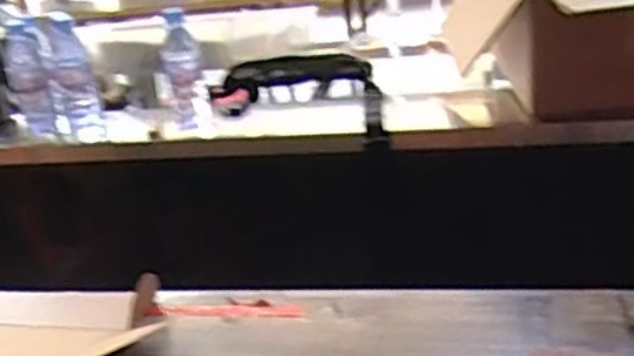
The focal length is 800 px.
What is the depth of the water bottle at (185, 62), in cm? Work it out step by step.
Endpoints: (173, 8), (192, 129)
Actual span ≈ 19.6 cm
Apparent span = √((192 - 173)² + (129 - 8)²) = 122 px
Depth = focal length × actual span / apparent span = 800 × 19.6 / 122 = 128.5 cm
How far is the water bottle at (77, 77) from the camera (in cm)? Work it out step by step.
Endpoints: (54, 11), (94, 142)
Actual span ≈ 23.5 cm
Apparent span = √((94 - 54)² + (142 - 11)²) = 137 px
Depth = focal length × actual span / apparent span = 800 × 23.5 / 137 = 137.2 cm
